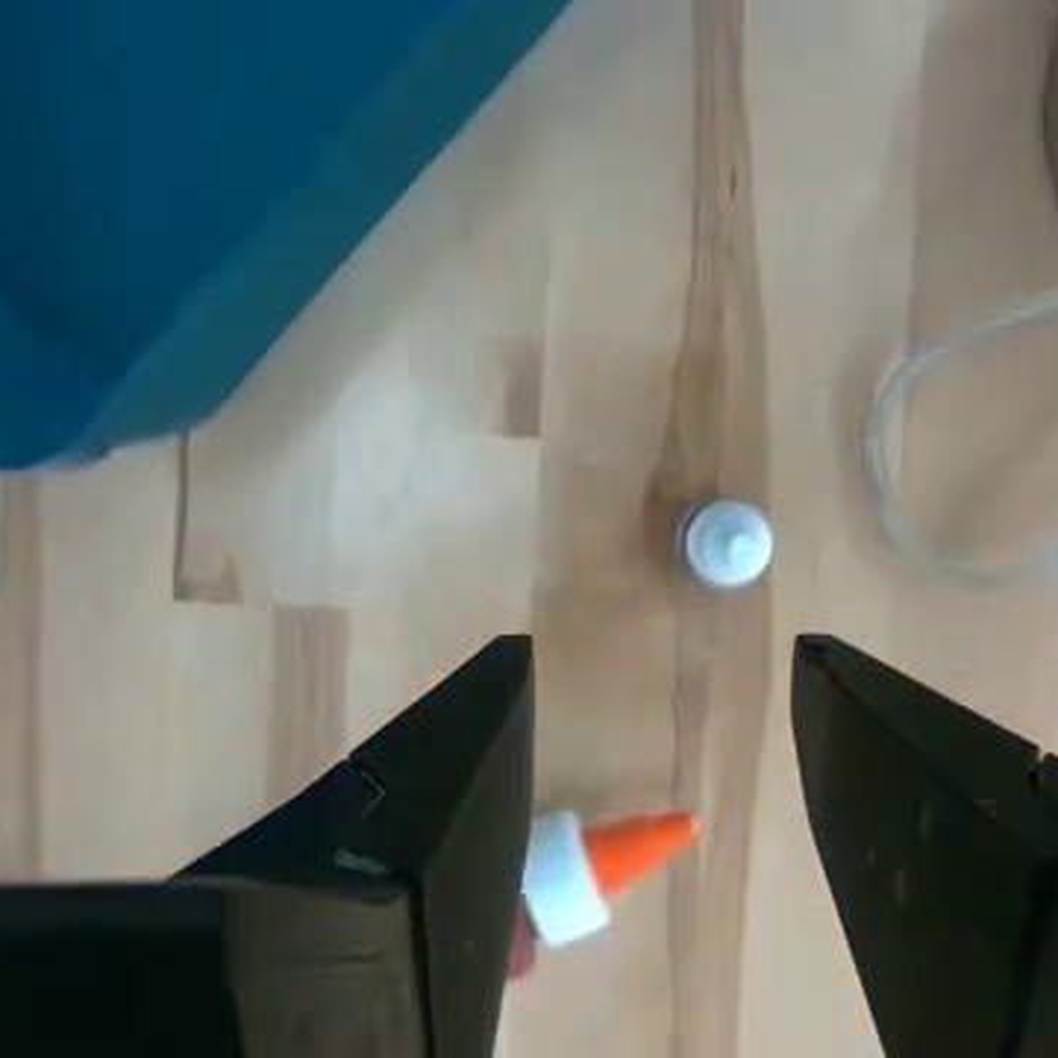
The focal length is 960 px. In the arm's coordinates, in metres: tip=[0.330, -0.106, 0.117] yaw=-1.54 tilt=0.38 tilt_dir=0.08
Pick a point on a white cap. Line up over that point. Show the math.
White cap: pixel (724, 533)
Going straight down, the gripper lands at: (646, 611)
Error right in the image ≈ 0.015 m
Error up in the image ≈ 0.019 m
Image right, in the arm's axes = (cos(yaw), sin(yaw)) = (cos(-1.54), sin(-1.54)) = (0.031, -1.000)
Image up, in the arm's axes = (-sin(yaw), cos(yaw)) = (1.000, 0.031)
Move = error right * image right + error up * image up = 0.015 * (0.031, -1.000) + 0.019 * (1.000, 0.031) = (0.019, -0.014) m
New position = tip + move = (0.330, -0.106) + (0.019, -0.014) = (0.349, -0.120) m
Length of the move = sqrt(0.019^2 + (-0.014)^2) = 0.024 m
Lined up already (within 0.02 m)? 0.024 >= 0.02, so no
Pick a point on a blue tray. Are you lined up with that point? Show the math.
Blue tray: pixel (45, 263)
Going straight down, the gripper lands at: (646, 611)
Error right in the image ≈ -0.146 m
Error up in the image ≈ 0.083 m
Image right, in the arm's axes = (cos(yaw), sin(yaw)) = (cos(-1.54), sin(-1.54)) = (0.031, -1.000)
Image up, in the arm's axes = (-sin(yaw), cos(yaw)) = (1.000, 0.031)
Move = error right * image right + error up * image up = -0.146 * (0.031, -1.000) + 0.083 * (1.000, 0.031) = (0.078, 0.149) m
New position = tip + move = (0.330, -0.106) + (0.078, 0.149) = (0.408, 0.043) m
Length of the move = sqrt(0.078^2 + 0.149^2) = 0.168 m
Lined up (within 0.02 m)? 0.168 >= 0.02, so no
